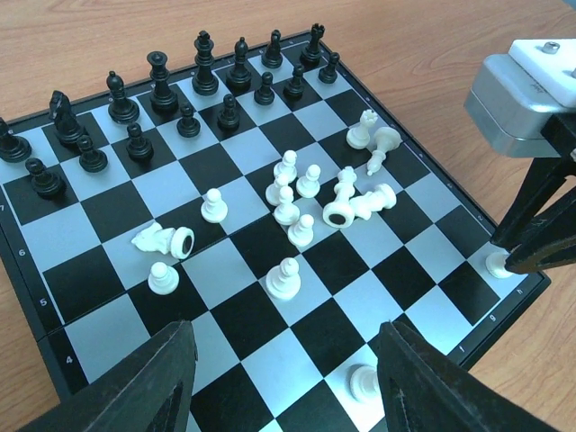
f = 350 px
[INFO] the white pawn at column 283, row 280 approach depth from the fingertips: 8.2 centimetres.
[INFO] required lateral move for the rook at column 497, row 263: Right.
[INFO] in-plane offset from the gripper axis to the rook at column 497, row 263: Right by 13.8 centimetres, then down by 5.2 centimetres.
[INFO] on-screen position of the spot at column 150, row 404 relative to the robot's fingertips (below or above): Below.
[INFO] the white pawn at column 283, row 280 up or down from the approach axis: Down.
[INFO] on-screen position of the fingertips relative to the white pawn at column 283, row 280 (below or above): Below.
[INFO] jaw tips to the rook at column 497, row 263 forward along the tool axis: 12.4 centimetres.
